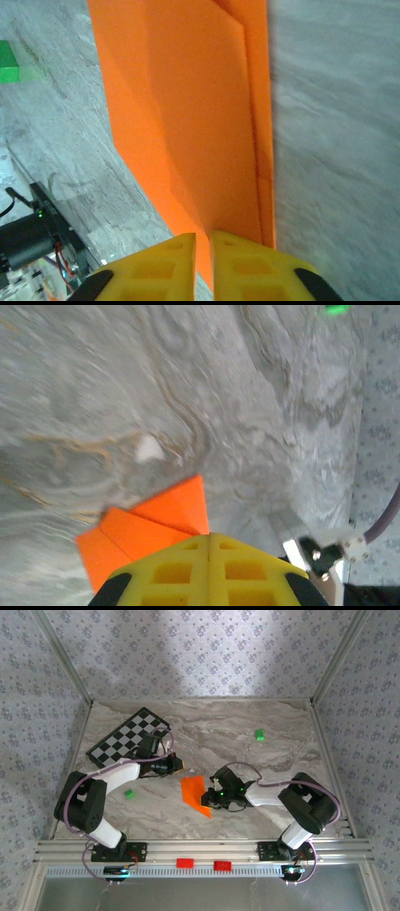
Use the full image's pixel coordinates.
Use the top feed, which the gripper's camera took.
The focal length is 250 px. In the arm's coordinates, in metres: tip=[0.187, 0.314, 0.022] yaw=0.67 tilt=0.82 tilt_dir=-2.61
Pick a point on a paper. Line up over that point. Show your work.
Paper: pixel (187, 113)
Spot straight below the gripper: (213, 237)
Offset right in the picture ≈ -0.011 m
Offset up in the picture ≈ 0.047 m
Picture right, in the arm's axes = (cos(yaw), sin(yaw)) = (cos(0.67), sin(0.67)) = (0.784, 0.621)
Picture up, in the arm's axes = (-sin(yaw), cos(yaw)) = (-0.621, 0.784)
Move = offset right × picture right + offset up × picture up = -0.011 × (0.784, 0.621) + 0.047 × (-0.621, 0.784) = (-0.038, 0.030) m
New position = tip + move = (0.187, 0.314) + (-0.038, 0.030) = (0.149, 0.344) m
Length of the move = √((-0.038)² + 0.030²) = 0.048 m
Lined up already (within 0.02 m)? 0.048 ≥ 0.02, so no
